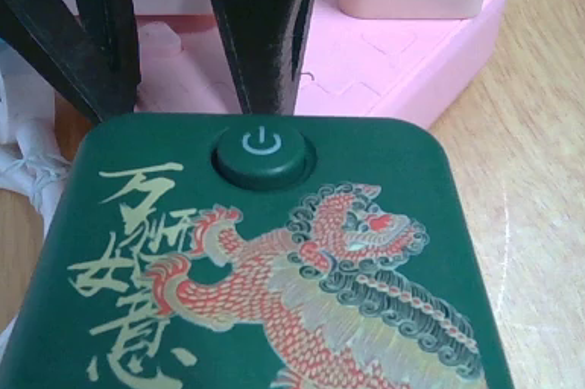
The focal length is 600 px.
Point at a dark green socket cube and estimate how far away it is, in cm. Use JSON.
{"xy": [252, 386], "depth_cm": 6.0}
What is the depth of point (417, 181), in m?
0.081
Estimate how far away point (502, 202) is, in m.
0.195
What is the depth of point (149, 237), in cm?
7.3
